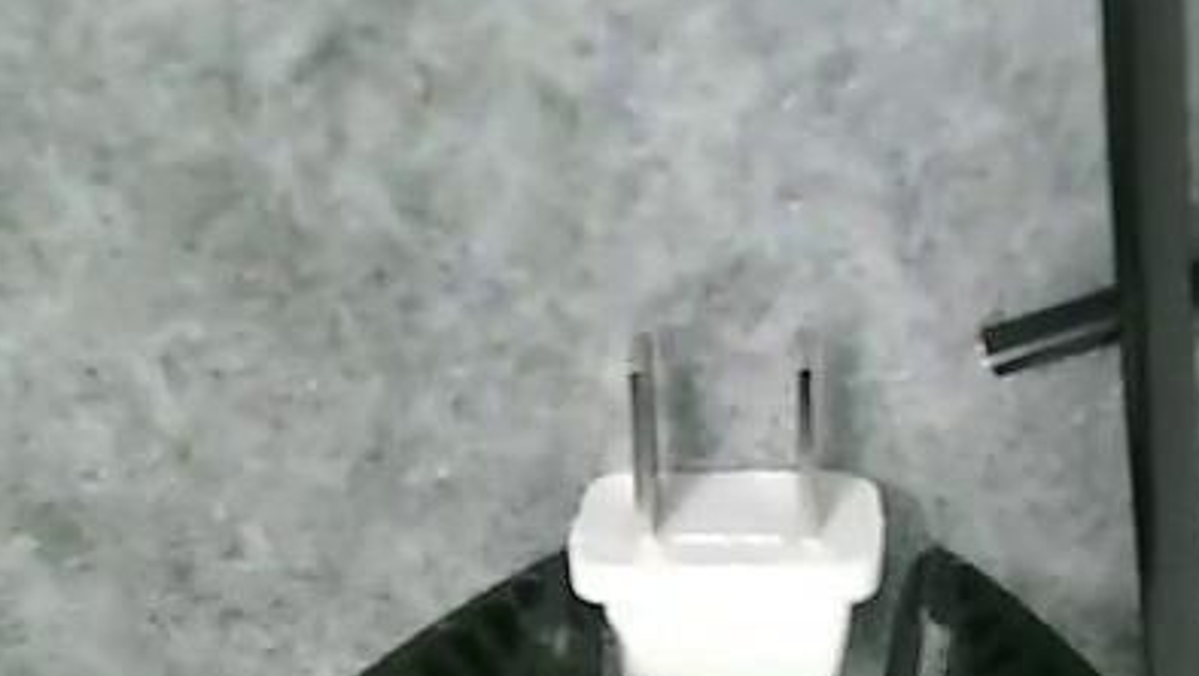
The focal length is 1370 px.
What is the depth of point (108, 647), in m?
0.12
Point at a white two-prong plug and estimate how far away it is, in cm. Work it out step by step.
Pixel: (725, 577)
Edge pixels: (569, 571), (842, 654)
Size in pixels = √((842 - 569)² + (654 - 571)²) = 285 px
Real size ≈ 2.3 cm
Depth = focal length × real size / size in pixels = 1370 × 2.3 / 285 = 11.1 cm
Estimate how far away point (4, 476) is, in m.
0.12
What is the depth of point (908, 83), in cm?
10.0
